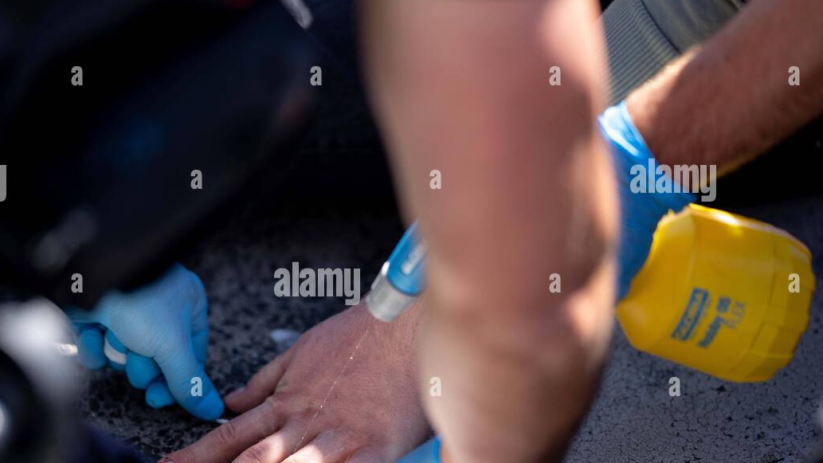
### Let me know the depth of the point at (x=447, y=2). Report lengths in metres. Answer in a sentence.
Along the camera's viewing axis, the point at (x=447, y=2) is 0.818 m out.

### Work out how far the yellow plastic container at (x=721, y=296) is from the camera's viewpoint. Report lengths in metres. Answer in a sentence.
The image puts the yellow plastic container at (x=721, y=296) at a depth of 1.144 m.

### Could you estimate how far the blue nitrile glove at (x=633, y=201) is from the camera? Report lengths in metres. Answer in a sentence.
In camera coordinates, the blue nitrile glove at (x=633, y=201) has a depth of 1.137 m.

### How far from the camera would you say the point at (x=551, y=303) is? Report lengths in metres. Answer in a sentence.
Judging by eye, the point at (x=551, y=303) is 0.899 m from the camera.

